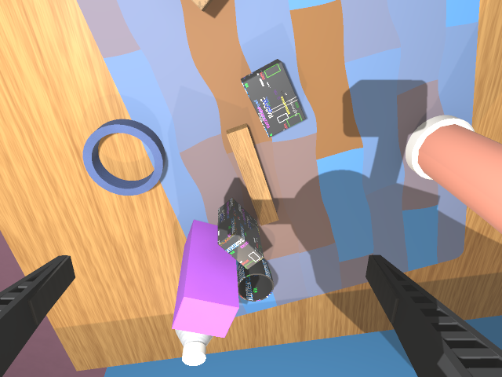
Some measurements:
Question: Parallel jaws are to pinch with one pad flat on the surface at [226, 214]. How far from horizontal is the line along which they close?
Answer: 0 degrees

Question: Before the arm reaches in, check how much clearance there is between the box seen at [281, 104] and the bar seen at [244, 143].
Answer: 1.9 cm

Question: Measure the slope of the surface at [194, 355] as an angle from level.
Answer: 0 degrees

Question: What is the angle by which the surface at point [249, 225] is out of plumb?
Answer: 0 degrees

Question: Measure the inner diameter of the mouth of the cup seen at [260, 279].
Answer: 5.2 cm

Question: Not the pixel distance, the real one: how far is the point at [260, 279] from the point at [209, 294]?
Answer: 18.4 cm

